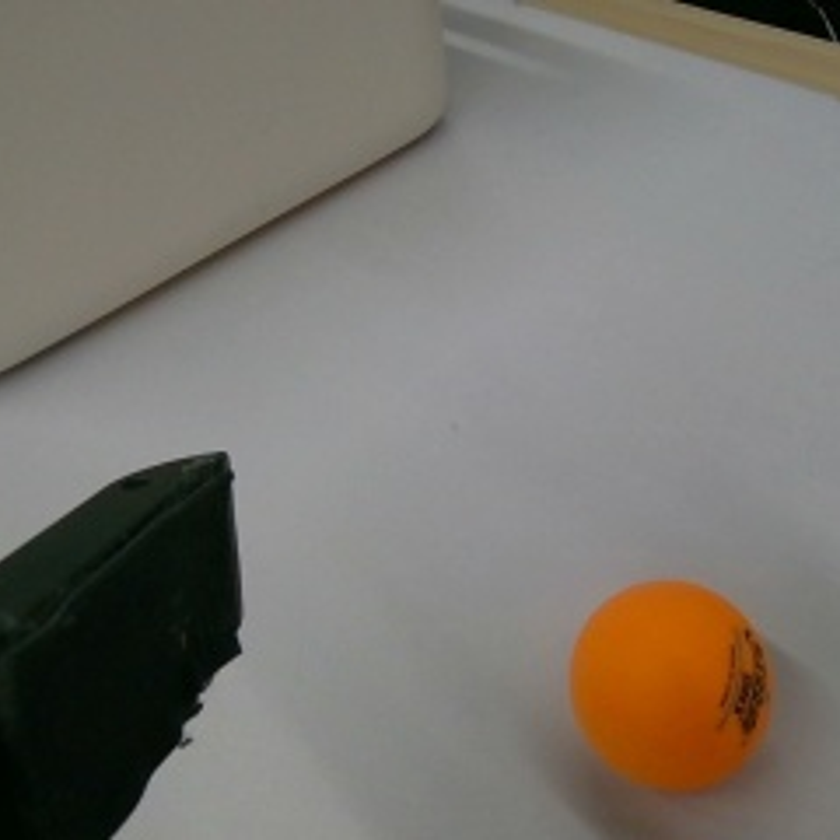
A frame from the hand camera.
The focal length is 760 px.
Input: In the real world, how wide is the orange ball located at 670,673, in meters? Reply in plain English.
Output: From the image, the width of the orange ball located at 670,673 is estimated at 0.038 metres.
